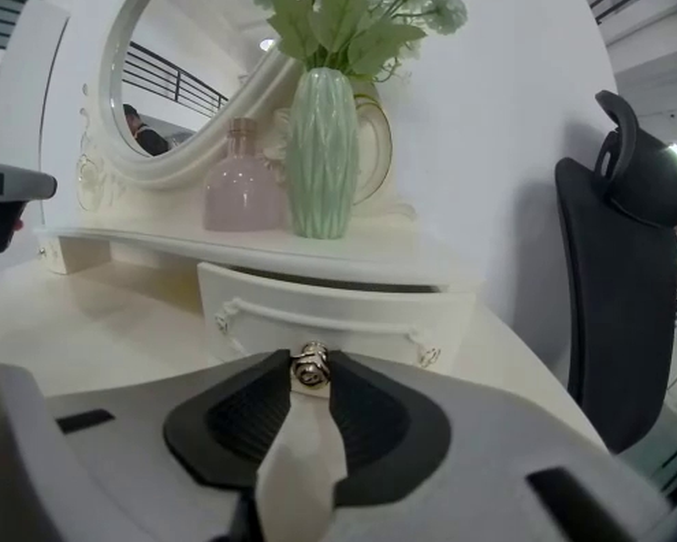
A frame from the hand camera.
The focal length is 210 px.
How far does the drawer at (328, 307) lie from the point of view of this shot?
0.109 m
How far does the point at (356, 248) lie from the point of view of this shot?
0.137 m
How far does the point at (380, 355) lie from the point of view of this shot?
0.119 m
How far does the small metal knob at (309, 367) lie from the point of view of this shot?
0.105 m
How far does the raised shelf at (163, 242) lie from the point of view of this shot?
0.123 m
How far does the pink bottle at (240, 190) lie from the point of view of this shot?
0.152 m
